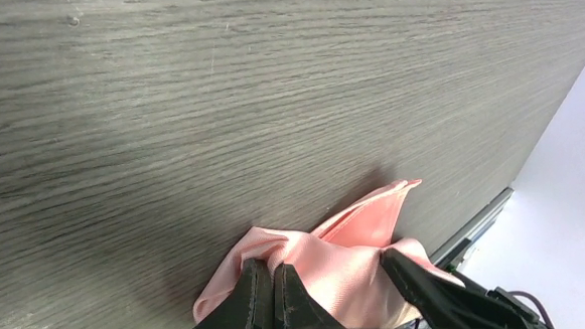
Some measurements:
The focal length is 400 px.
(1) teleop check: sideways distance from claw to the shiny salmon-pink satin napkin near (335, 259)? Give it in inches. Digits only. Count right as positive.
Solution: +1.2
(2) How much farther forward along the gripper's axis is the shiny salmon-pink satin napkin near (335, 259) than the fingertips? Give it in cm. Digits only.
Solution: 2.4
